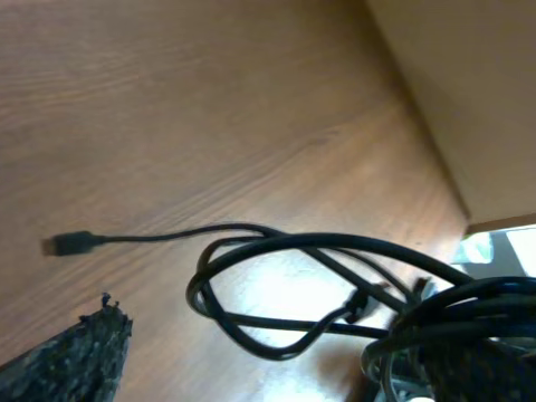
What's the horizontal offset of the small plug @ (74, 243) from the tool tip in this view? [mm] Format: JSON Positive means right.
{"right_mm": -181}
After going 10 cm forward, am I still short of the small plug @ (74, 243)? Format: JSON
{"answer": true}
